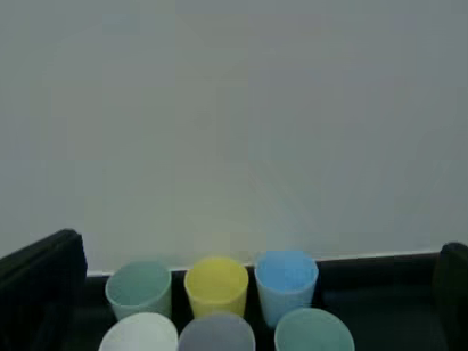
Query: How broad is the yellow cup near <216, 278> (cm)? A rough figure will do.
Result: 7 centimetres
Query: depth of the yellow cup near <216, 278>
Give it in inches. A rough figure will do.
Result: 17 inches
